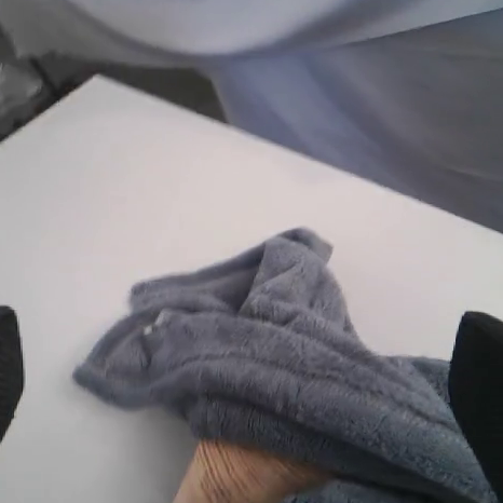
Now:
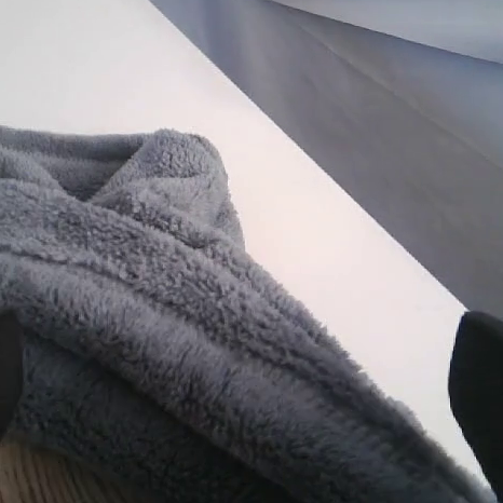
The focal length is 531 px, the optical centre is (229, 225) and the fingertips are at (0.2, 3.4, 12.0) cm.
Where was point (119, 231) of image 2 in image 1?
[242, 330]
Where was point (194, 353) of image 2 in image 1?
[284, 383]
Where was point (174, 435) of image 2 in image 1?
[288, 425]
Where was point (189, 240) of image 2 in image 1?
[281, 319]
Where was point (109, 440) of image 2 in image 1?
[264, 435]
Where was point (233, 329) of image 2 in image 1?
[301, 365]
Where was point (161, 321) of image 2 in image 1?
[267, 372]
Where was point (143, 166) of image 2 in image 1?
[265, 270]
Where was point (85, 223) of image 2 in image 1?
[229, 330]
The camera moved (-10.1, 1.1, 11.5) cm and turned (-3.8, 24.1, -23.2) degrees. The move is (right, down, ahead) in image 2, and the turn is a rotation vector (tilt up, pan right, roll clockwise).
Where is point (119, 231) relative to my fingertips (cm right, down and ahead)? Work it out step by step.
Same point in image 1: (242, 330)
Lens distortion: small
Without the rotation = (242, 330) rotated by (3.8, -24.1, 23.2) degrees = (-26, 251)
Shift in x = -26 - 119 = -145 px
Pixels from centre = -26 - 229 = -255 px
Depth = (focal length · move right - pixels from centre · move ahead) / shift = (531 · (-10.1) - (-255) · 11.5) / (-145) = (-5363.1 - (-2932.5)) / (-145) = -2430.6 / (-145) = 16.8 cm
Right of the camera = (x - centre x) · depth / focal length = (119 - 229) · 16.8 / 531 = -3.5 cm
Down from the camera = (y - centre y) · depth / focal length = (231 - 225) · 16.8 / 531 = 0.2 cm
From the fingertips = (right, down, depth) - fingertips = (-3.5, 0.2, 16.8) - (0.2, 3.4, 12.0) = (-3.7, -3.2, 4.8) cm
Between the fingers? no
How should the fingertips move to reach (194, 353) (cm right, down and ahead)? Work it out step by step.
Same point in image 1: (284, 383)
Lens distortion: small
Without the rotation = (284, 383) rotated by (3.8, -24.1, 23.2) degrees = (-3, 318)
Shift in x = -3 - 194 = -197 px
Pixels from centre = -3 - 229 = -232 px
Depth = (focal length · move right - pixels from centre · move ahead) / shift = (531 · (-10.1) - (-232) · 11.5) / (-197) = (-5363.1 - (-2668)) / (-197) = -2695.1 / (-197) = 13.7 cm
Right of the camera = (x - centre x) · depth / focal length = (194 - 229) · 13.7 / 531 = -0.9 cm
Down from the camera = (y - centre y) · depth / focal length = (353 - 225) · 13.7 / 531 = 3.3 cm
From the fingertips = (right, down, depth) - fingertips = (-0.9, 3.3, 13.7) - (0.2, 3.4, 12.0) = (-1.1, -0.1, 1.7) cm
Between the fingers? no
